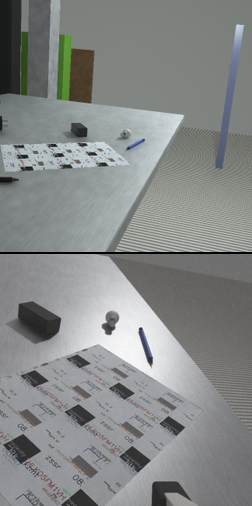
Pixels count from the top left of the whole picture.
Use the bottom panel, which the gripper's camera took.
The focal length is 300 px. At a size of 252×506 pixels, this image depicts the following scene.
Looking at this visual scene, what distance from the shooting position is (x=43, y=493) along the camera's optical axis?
27.0 cm

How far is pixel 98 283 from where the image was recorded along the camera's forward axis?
81.8 centimetres

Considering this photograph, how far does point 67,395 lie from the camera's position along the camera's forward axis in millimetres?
394

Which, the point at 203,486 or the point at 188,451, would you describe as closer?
the point at 203,486

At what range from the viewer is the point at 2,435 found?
1.014 feet

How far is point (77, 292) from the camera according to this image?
2.364 ft

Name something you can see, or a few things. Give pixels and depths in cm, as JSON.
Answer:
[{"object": "pen", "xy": [146, 345], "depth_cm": 56.5}, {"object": "block", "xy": [38, 318], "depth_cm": 50.2}, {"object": "bulb", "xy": [112, 318], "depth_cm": 59.3}]

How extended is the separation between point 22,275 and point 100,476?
23.32 inches

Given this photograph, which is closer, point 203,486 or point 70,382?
point 203,486

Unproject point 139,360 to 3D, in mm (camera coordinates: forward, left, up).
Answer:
(527, -23, 33)

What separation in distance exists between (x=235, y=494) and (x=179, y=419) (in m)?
0.12

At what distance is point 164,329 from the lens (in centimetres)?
67.3

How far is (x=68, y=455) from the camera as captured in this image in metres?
0.31

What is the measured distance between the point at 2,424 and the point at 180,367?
0.33m

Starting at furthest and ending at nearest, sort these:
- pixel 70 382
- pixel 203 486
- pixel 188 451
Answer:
pixel 70 382 → pixel 188 451 → pixel 203 486

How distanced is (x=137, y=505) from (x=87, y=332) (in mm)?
351

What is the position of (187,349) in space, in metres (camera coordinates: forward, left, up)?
(2.601, -0.508, 0.258)

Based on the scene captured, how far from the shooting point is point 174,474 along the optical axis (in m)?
0.34
